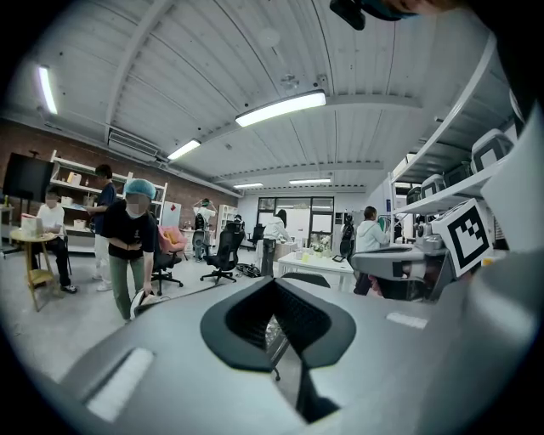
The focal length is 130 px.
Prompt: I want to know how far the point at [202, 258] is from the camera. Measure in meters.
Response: It's about 3.280m away.

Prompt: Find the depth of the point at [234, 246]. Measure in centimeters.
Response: Roughly 214.8cm from the viewpoint.

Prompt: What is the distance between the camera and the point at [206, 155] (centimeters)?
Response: Close to 320.3cm.

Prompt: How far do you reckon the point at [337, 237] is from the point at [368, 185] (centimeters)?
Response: The distance is about 222.6cm.

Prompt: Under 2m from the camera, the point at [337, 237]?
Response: no

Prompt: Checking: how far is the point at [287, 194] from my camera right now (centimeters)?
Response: Estimated at 498.8cm.

